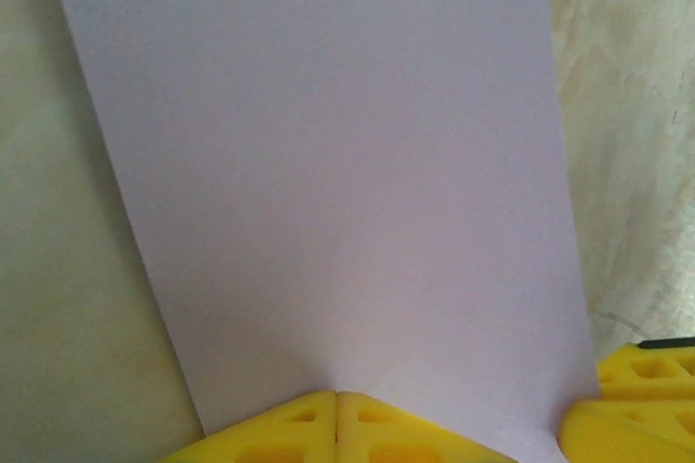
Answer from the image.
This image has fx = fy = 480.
Q1. How far do the arm's fingertips sit from the paper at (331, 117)? Measure in centimeters.
A1. 5.7

